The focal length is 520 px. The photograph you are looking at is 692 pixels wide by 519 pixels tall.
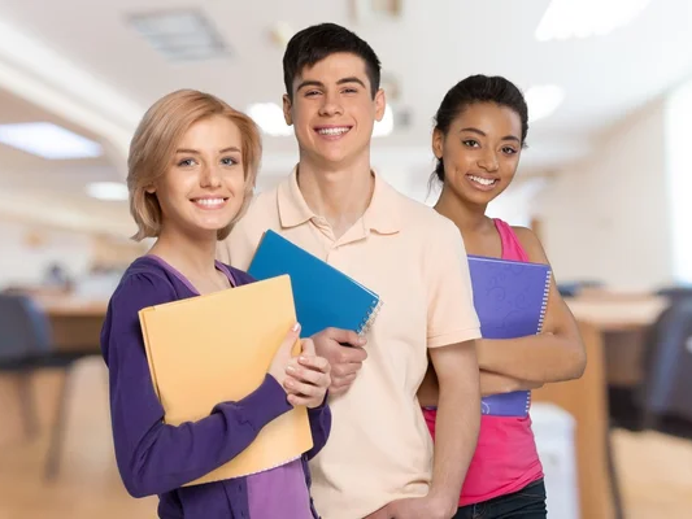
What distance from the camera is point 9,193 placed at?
11.4 feet

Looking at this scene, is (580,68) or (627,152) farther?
(627,152)

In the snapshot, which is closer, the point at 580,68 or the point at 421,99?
the point at 421,99

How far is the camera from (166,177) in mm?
593

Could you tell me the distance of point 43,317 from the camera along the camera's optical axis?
2.68 metres

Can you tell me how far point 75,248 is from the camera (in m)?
5.17

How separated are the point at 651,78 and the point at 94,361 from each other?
11.4 feet

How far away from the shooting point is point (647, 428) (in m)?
1.72

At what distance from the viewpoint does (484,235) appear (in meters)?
0.81

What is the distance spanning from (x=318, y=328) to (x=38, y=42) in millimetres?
3149

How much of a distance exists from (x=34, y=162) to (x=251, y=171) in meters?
5.65

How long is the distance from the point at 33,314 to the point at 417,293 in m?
2.57

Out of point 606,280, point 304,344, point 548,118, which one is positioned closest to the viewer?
point 304,344

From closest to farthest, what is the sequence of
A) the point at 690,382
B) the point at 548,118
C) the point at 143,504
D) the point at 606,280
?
the point at 690,382 → the point at 143,504 → the point at 548,118 → the point at 606,280

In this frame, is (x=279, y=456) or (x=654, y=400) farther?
(x=654, y=400)

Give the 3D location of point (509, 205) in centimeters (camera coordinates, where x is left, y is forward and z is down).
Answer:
(-32, 100, -11)

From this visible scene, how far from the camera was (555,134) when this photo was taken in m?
2.14

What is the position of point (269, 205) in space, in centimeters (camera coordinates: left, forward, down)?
(11, 75, -8)

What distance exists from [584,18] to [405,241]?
7.24ft

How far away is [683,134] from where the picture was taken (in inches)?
116

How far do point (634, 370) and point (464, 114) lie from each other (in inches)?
60.0

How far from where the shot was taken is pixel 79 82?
10.6ft

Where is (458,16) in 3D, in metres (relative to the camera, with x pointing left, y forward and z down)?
(-0.48, 2.16, -1.02)
